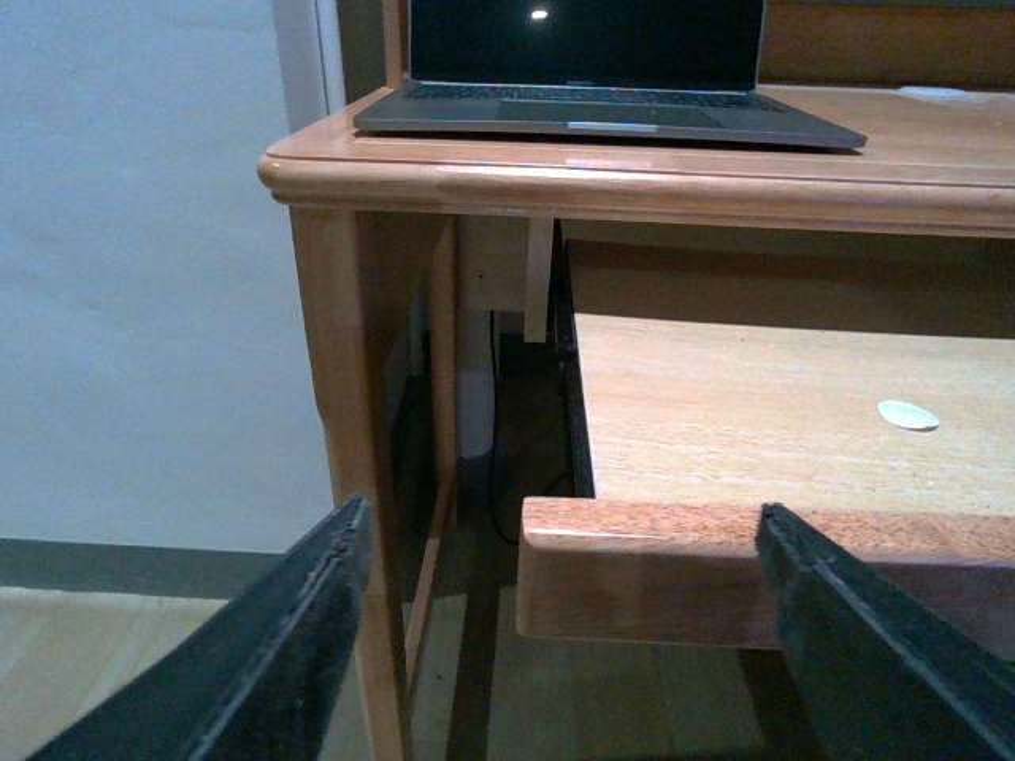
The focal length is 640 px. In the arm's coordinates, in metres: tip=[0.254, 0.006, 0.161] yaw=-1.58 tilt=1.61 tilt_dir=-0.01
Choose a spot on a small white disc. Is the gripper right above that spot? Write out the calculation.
Small white disc: pixel (907, 416)
Where the gripper would land: below the picture
Offset right in the picture ≈ 0.170 m
Offset up in the picture ≈ 0.157 m
Picture right, in the arm's axes = (cos(yaw), sin(yaw)) = (cos(-1.58), sin(-1.58)) = (-0.009, -1.000)
Picture up, in the arm's axes = (-sin(yaw), cos(yaw)) = (1.000, -0.009)
Move = offset right × picture right + offset up × picture up = 0.170 × (-0.009, -1.000) + 0.157 × (1.000, -0.009) = (0.155, -0.171) m
Target = tip + move = (0.254, 0.006) + (0.155, -0.171) = (0.409, -0.165) m
Length of the move = √(0.155² + (-0.171)²) = 0.231 m
Lined up (within 0.02 m)? 0.231 ≥ 0.02, so no
